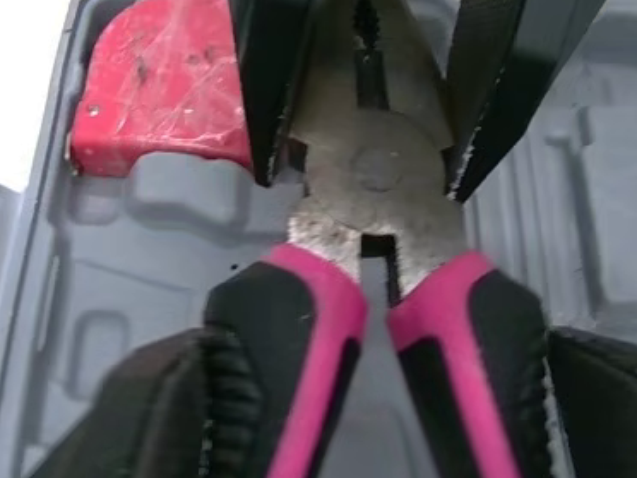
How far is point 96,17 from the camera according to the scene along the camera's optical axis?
207 millimetres

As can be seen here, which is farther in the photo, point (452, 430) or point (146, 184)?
point (146, 184)

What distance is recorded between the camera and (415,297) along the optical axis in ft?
0.29

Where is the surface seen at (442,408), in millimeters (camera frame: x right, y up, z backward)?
(16, -21, -83)

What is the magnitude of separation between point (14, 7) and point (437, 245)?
18.7 centimetres

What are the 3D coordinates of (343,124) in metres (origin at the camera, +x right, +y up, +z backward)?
(0.004, 0.018, -0.109)

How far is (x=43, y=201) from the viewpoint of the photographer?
17.5cm

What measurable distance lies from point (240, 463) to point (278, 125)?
2.00 inches

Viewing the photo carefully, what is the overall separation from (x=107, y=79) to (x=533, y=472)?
157 millimetres

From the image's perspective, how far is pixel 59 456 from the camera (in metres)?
0.07

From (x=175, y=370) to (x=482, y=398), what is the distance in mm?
37

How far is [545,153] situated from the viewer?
0.19 m

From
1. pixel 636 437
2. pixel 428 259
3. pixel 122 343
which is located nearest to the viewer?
pixel 636 437

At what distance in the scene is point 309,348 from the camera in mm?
86

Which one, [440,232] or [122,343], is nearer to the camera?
[440,232]

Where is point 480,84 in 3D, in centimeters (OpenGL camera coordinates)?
(2.4, 2.2, -9.9)

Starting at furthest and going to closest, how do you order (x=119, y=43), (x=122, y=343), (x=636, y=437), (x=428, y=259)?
(x=119, y=43) → (x=122, y=343) → (x=428, y=259) → (x=636, y=437)

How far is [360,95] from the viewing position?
11.2cm

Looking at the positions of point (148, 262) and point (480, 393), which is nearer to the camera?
point (480, 393)

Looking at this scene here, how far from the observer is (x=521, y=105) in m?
0.10

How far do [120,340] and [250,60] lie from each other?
97 mm

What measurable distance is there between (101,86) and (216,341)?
12.1 cm

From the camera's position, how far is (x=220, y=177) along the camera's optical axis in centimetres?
18.2
